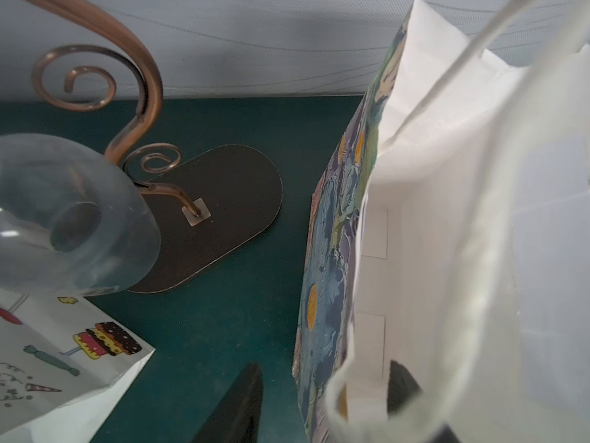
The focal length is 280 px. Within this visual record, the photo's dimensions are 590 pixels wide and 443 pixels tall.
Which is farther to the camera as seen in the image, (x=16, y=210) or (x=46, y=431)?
(x=46, y=431)

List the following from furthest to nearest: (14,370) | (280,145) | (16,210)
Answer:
(280,145), (14,370), (16,210)

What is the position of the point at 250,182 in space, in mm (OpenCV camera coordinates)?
(-55, -47, 365)

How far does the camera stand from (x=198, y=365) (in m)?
0.32

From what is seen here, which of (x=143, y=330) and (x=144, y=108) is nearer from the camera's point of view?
(x=144, y=108)

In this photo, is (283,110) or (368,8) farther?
(283,110)

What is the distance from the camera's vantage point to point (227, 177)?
0.36m

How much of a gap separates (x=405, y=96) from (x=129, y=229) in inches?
6.14

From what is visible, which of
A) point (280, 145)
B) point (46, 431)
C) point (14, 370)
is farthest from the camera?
point (280, 145)

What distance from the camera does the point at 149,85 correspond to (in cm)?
16.2

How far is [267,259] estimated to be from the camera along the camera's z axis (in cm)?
35.8

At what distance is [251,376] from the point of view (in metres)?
0.09

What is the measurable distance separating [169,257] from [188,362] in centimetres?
11.1

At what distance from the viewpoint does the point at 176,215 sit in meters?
0.35

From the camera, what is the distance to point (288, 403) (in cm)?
31.7

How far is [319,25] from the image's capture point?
0.34m

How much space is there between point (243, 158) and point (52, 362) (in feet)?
0.84

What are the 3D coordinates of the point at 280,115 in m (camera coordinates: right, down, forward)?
(-0.019, -0.145, 0.414)

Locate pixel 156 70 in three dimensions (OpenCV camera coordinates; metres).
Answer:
(-0.073, -0.076, 0.160)

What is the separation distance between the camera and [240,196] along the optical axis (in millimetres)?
359

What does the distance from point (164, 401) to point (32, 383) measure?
13.5 cm

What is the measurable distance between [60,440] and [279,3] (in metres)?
0.44

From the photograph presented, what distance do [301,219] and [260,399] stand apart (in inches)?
11.13
